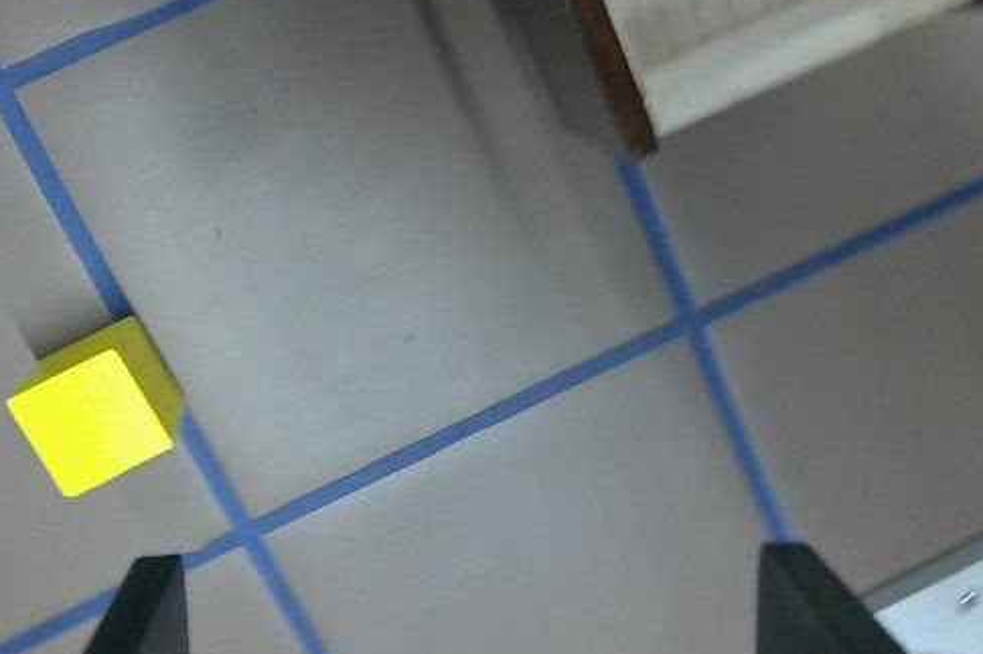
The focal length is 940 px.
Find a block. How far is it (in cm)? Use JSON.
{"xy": [96, 407], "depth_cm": 38.5}
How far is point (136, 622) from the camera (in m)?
0.124
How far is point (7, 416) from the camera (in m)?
0.433
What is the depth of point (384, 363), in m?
0.449
